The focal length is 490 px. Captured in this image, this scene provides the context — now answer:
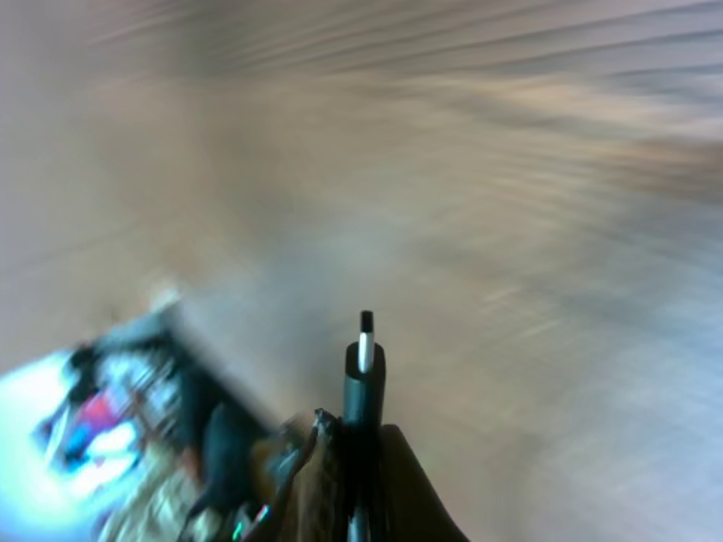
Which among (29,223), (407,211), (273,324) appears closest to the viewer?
(407,211)

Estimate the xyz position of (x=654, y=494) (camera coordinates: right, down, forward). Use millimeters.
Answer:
(114, 87, 186)

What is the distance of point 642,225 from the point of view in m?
0.143

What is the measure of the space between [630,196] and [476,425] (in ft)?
0.530

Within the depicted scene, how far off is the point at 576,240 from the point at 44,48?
0.752m

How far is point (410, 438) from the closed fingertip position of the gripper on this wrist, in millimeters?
258

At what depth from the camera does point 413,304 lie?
258 mm

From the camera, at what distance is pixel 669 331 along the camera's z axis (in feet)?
0.497

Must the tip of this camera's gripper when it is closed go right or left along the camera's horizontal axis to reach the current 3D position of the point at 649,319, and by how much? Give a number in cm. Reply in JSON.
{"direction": "right", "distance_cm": 9.1}

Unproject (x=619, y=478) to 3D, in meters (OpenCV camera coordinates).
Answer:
(0.106, 0.085, 0.197)

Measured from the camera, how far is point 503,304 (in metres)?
0.204

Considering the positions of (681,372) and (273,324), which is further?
(273,324)

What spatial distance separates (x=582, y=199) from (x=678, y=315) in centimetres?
4.6

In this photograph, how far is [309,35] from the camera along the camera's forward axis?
8.85 inches

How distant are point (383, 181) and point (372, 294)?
0.079 meters

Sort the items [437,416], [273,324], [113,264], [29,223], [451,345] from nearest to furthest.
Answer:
[451,345]
[437,416]
[273,324]
[29,223]
[113,264]

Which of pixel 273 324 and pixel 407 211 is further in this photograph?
pixel 273 324

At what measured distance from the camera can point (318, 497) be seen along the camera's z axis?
0.064 meters

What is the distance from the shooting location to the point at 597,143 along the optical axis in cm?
14.3

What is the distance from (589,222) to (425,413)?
182 millimetres

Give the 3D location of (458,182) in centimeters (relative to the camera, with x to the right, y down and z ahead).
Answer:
(3.9, -3.5, 19.3)

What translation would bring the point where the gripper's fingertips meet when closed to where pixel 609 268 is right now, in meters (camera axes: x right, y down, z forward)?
(0.080, -0.035, 0.063)

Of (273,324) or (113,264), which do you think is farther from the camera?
(113,264)

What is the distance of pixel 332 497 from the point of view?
2.56 inches

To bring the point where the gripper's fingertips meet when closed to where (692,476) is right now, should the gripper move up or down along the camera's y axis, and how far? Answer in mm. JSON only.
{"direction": "down", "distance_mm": 38}

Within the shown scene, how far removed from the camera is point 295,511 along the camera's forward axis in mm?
61

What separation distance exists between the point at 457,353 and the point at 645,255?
0.117 meters
